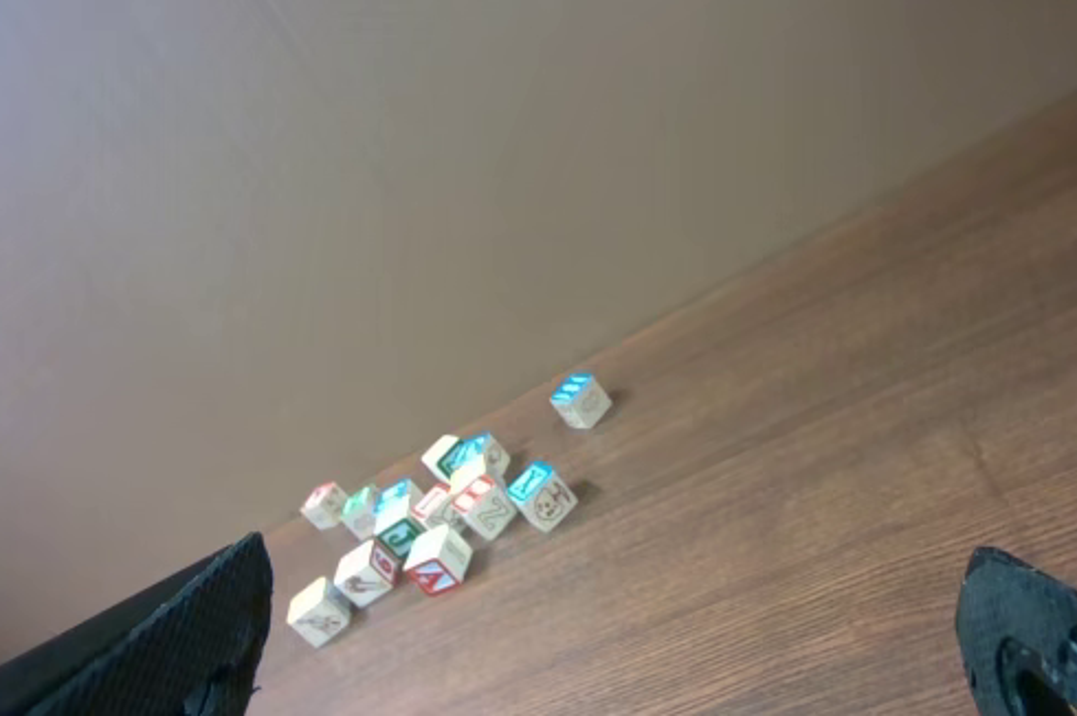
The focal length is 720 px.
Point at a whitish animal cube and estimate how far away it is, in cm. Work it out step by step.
Position in the image: (438, 561)
Edge pixels: (418, 539), (460, 581)
Size in the image = sqrt((460 - 418)^2 + (581 - 539)^2) = 59 px
Actual size: about 4.0 cm
Distance = focal length * actual size / size in the image = 720 * 4.0 / 59 = 48.8 cm
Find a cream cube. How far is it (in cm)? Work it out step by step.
Position in the image: (541, 495)
Edge pixels: (521, 476), (562, 516)
Size in the image = sqrt((562 - 521)^2 + (516 - 476)^2) = 57 px
Actual size: about 3.7 cm
Distance = focal length * actual size / size in the image = 720 * 3.7 / 57 = 46.7 cm
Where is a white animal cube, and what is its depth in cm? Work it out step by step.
Position in the image: (322, 609)
Edge pixels: (298, 593), (337, 632)
Size in the image = sqrt((337 - 298)^2 + (632 - 593)^2) = 55 px
Actual size: about 4.0 cm
Distance = focal length * actual size / size in the image = 720 * 4.0 / 55 = 52.4 cm
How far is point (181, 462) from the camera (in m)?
0.73
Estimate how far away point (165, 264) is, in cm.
63.4
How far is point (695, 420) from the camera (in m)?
0.47
